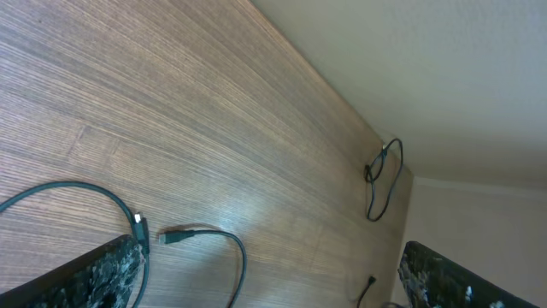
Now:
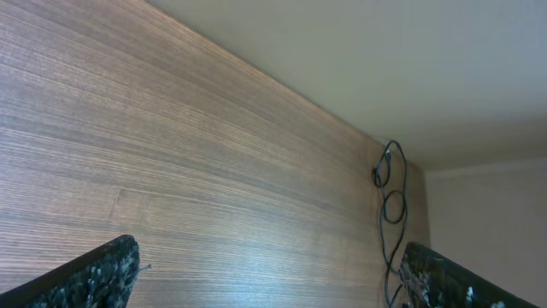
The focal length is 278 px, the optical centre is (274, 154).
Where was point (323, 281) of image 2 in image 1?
[289, 263]
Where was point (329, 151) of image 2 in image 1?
[327, 133]
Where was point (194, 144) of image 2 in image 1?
[183, 93]
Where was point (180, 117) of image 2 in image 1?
[173, 58]
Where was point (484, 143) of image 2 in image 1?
[483, 162]
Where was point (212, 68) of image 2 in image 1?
[222, 11]
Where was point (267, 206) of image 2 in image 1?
[250, 178]
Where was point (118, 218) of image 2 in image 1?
[77, 158]
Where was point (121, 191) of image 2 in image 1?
[87, 127]
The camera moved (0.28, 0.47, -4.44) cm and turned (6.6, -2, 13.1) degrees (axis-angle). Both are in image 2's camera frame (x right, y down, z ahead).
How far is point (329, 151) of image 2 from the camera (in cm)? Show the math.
Match in image 1: (327, 133)
Lens distortion: small
Without the rotation = (327, 133) rotated by (-6.6, 2, -13.1) degrees = (334, 152)
Parallax in x = 334 − 329 = 5 px, too small to triangulate
Depth by eye ≈ 64.6 cm
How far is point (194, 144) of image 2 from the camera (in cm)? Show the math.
Match in image 1: (183, 93)
Lens distortion: small
Without the rotation = (183, 93) rotated by (-6.6, 2, -13.1) degrees = (187, 147)
Parallax in x = 187 − 194 = -7 px, too small to triangulate
Depth by eye ≈ 42.5 cm
